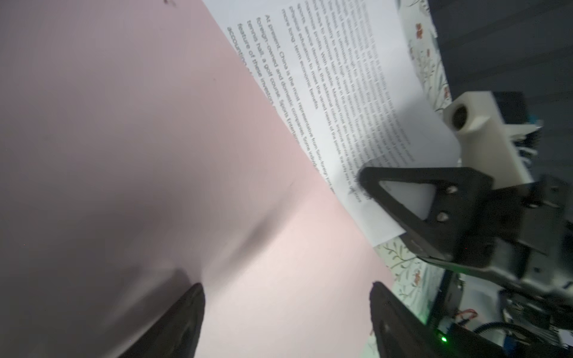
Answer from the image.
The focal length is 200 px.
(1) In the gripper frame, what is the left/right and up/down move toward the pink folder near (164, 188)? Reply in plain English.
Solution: 5.6 cm left and 4.2 cm up in the end effector's frame.
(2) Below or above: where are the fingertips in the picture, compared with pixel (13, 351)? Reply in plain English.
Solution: The fingertips appear above pixel (13, 351) in the picture.
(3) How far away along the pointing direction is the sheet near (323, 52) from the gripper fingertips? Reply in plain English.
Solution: It's 10.8 cm.
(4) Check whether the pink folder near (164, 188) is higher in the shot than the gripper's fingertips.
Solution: Yes.
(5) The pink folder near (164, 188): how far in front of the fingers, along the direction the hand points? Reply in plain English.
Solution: 2.1 cm ahead.
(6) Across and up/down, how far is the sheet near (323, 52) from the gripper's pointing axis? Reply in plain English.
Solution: The in-plane displacement from the gripper axis to the sheet near (323, 52) amounts to 2.9 cm right and 9.9 cm up.
